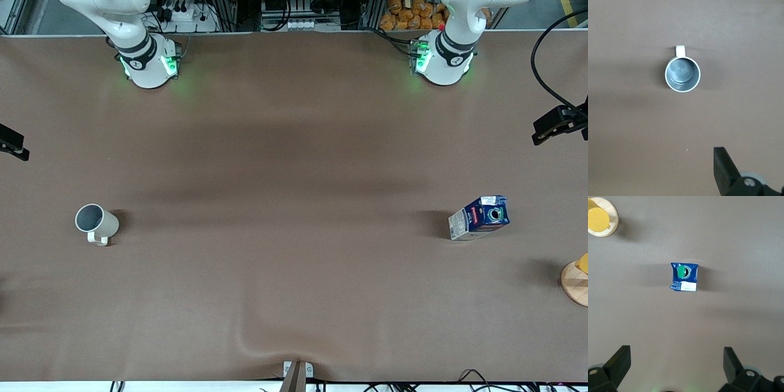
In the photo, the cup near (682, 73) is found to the right of the gripper.
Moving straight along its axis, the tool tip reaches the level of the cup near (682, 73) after 42.3 centimeters.
